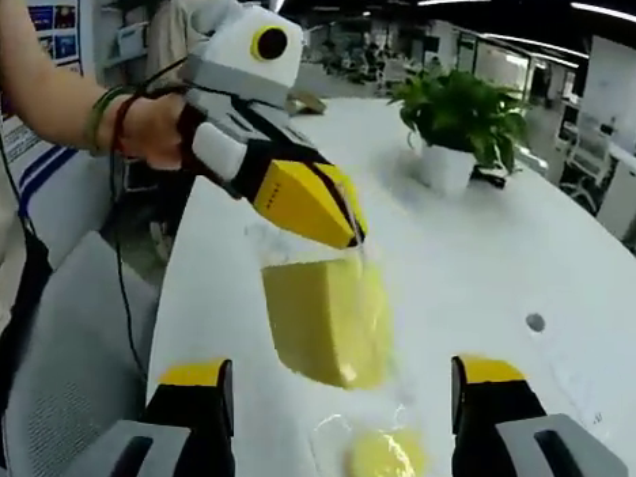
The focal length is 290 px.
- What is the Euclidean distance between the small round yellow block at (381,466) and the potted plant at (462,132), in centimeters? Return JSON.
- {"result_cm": 64.0}
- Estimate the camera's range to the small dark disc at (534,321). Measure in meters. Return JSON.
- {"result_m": 0.367}
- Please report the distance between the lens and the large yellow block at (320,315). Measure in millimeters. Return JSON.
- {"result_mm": 139}
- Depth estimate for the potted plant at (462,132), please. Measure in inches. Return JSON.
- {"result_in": 22.0}
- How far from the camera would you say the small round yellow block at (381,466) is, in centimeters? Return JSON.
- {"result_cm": 21.0}
